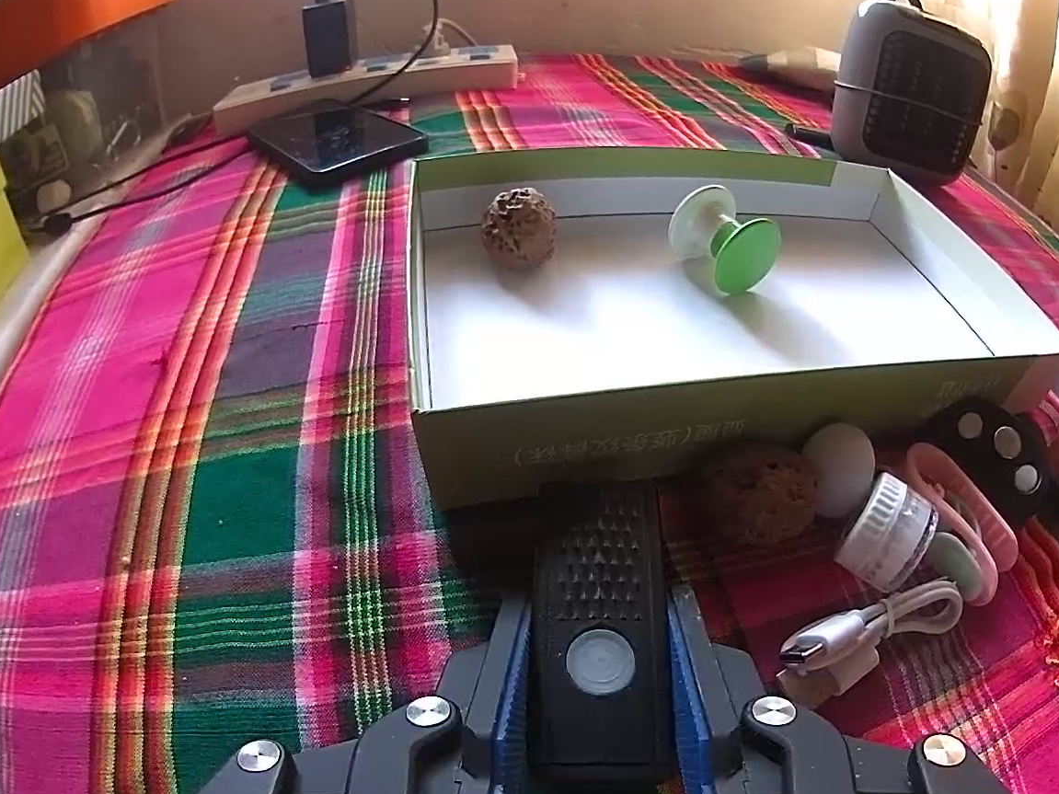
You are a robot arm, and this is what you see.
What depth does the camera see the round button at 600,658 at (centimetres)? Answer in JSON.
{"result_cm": 10.3}
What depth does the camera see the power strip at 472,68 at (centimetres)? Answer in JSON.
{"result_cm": 35.5}
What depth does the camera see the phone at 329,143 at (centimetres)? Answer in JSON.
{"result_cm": 27.4}
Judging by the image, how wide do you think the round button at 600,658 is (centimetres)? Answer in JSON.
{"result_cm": 1.3}
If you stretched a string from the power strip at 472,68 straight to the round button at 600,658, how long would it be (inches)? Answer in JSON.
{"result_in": 17.1}
